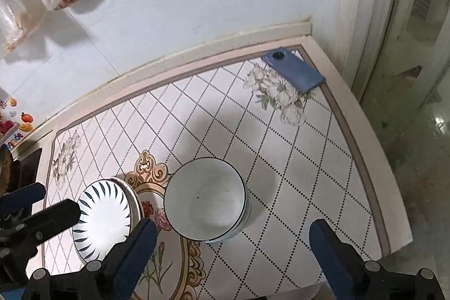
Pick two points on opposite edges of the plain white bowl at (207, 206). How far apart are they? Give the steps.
True size ≈ 13.9 cm
Edges: (207, 157), (207, 242)
Size in pixels = 242 − 157 = 85 px
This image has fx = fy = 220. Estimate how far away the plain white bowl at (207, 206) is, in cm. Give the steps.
Distance from the camera = focal length × true size / size in pixels = 220 × 13.9 / 85 = 36.0 cm
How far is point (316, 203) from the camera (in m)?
0.33
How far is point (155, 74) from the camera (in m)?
0.55
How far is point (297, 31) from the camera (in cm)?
49.3
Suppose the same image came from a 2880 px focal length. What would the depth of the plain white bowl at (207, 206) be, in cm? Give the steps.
Distance from the camera = focal length × true size / size in pixels = 2880 × 13.9 / 85 = 471.0 cm
